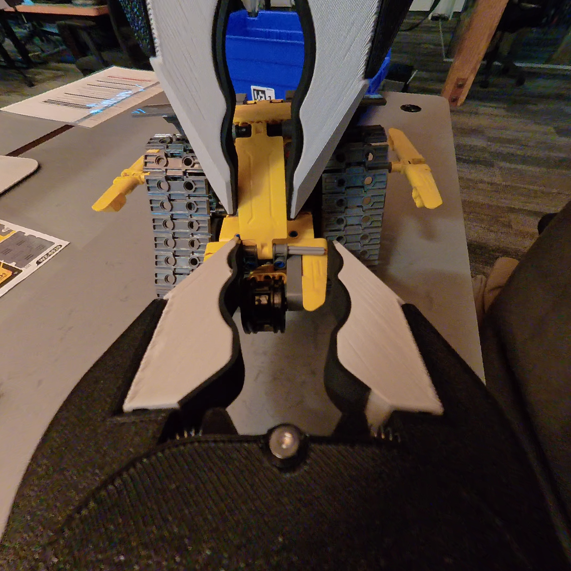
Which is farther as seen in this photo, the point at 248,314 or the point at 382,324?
the point at 248,314

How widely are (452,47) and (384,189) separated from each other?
467.0 cm

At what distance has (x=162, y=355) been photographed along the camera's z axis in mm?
76

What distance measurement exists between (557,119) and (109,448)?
333.4cm

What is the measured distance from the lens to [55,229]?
0.274m

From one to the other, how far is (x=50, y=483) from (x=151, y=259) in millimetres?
219

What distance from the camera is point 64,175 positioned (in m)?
0.335

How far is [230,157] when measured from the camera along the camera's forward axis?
106mm

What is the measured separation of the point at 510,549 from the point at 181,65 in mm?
136

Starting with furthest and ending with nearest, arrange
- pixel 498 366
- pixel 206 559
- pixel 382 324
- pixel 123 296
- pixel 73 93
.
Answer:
pixel 73 93
pixel 123 296
pixel 498 366
pixel 382 324
pixel 206 559

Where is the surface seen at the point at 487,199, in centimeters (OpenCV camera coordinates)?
(114.0, -49.3, 145.4)

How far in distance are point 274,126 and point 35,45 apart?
581.8 centimetres

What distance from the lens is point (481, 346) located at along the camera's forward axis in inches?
8.12

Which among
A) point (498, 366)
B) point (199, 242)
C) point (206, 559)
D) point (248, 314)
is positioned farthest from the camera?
point (498, 366)

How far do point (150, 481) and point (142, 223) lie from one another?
0.279 metres

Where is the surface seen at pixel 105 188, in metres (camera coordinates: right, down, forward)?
(-0.216, -0.118, 0.316)

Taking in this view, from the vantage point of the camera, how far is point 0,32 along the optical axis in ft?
10.043

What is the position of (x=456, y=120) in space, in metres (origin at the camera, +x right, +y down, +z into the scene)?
(1.398, -1.358, 2.079)

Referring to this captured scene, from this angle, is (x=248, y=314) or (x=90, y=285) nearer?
(x=248, y=314)

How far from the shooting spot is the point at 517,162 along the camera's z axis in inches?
65.97

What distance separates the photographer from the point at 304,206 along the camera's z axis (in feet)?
0.536

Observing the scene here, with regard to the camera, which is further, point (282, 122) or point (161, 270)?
point (161, 270)

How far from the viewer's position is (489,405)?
0.208ft
